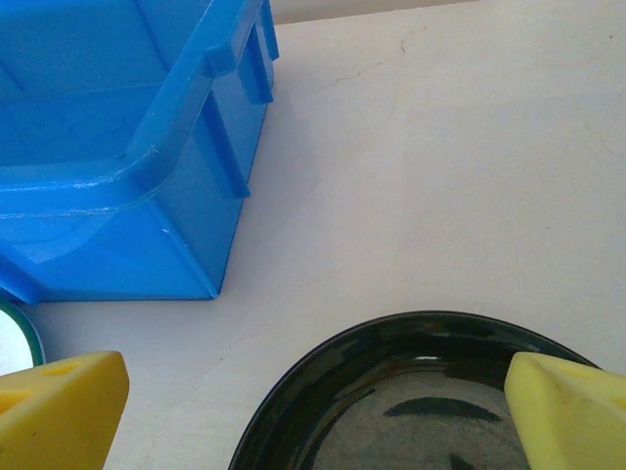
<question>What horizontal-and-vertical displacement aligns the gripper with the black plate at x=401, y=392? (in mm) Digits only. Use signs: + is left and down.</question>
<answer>(-34, +51)</answer>
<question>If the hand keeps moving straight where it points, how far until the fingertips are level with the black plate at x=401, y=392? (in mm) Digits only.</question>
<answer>38</answer>
